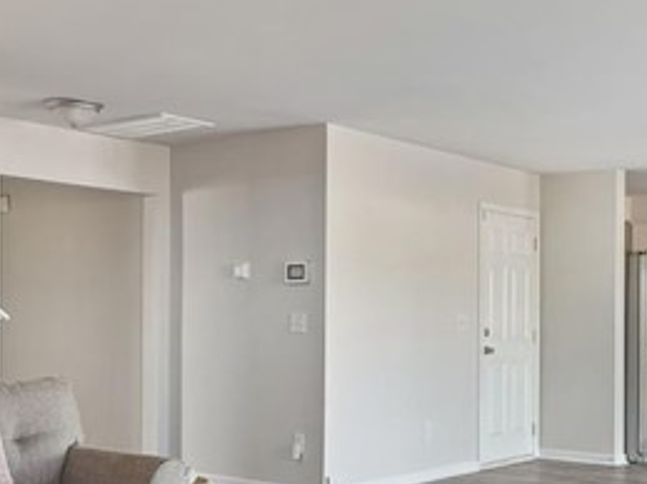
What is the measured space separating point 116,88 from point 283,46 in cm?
130

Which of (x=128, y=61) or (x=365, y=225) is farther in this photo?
(x=365, y=225)

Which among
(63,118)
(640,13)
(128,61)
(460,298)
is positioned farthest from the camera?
(460,298)

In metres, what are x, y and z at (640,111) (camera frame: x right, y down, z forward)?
(1.79, -0.74, 5.61)

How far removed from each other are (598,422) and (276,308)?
9.80ft

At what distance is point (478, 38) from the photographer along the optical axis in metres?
4.26

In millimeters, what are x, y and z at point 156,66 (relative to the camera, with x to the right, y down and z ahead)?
(-787, -829, 4920)

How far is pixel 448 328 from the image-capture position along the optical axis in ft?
23.5

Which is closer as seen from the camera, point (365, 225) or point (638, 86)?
point (638, 86)

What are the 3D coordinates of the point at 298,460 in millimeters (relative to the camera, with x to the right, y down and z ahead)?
(-156, 1379, 6251)

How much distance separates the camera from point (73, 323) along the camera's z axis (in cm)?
764

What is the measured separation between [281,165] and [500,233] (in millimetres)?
2107

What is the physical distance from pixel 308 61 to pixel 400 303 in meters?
2.44

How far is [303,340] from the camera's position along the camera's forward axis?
20.7 feet

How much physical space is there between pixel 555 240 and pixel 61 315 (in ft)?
13.0

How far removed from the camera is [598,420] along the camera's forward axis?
777cm

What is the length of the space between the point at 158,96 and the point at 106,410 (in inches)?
109

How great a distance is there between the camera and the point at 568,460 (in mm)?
7826

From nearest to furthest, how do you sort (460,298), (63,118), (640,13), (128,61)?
(640,13), (128,61), (63,118), (460,298)

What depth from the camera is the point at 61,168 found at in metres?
6.62

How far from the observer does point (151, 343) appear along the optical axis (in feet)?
23.3

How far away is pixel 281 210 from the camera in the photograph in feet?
21.3
